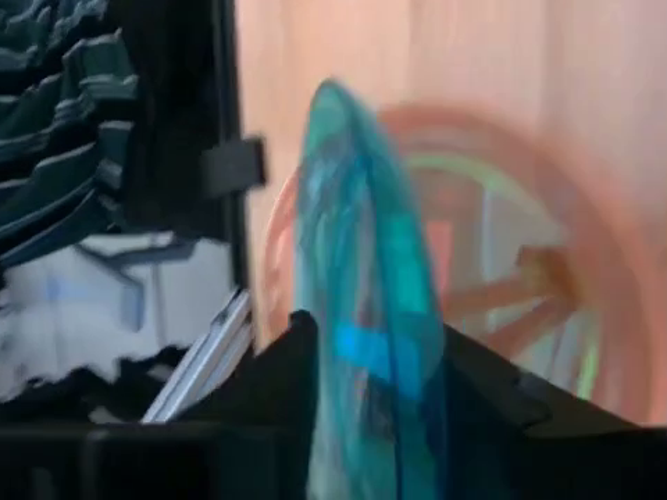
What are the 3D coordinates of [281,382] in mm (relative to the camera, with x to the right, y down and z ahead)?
(-8, 21, 70)

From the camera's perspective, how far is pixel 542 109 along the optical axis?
0.141 m

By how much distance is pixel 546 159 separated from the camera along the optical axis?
142 mm

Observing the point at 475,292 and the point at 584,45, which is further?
the point at 475,292

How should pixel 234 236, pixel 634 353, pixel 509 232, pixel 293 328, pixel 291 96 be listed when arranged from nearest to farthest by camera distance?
pixel 293 328
pixel 634 353
pixel 509 232
pixel 291 96
pixel 234 236

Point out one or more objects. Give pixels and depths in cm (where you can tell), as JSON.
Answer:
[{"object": "blue plate", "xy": [367, 236]}, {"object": "blurred pink plate", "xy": [617, 279], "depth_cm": 13.2}]

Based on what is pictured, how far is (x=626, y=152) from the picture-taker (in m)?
0.127

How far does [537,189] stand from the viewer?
14.5cm

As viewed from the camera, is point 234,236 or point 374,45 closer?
point 374,45

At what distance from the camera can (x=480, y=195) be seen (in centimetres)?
15.8

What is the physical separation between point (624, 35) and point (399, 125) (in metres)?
0.077

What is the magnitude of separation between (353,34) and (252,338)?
0.549 ft

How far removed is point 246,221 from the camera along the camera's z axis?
9.85 inches

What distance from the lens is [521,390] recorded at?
0.068m

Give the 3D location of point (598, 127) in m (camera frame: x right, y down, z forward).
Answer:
(0.077, -0.036, 0.131)

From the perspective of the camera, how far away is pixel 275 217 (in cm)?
23.4

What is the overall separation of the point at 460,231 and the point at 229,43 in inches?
6.55
